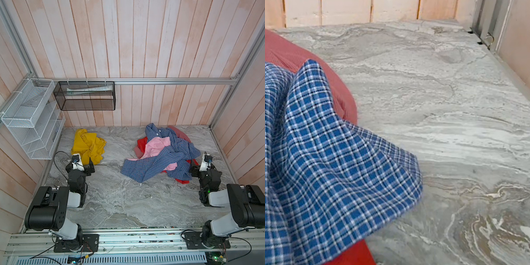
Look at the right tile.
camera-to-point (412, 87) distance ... 14 inches
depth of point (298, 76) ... 7 inches
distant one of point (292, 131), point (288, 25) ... Point (288, 25)
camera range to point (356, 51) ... 16 inches
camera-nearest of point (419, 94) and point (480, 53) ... Point (419, 94)
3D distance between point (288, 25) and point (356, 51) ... 5 inches
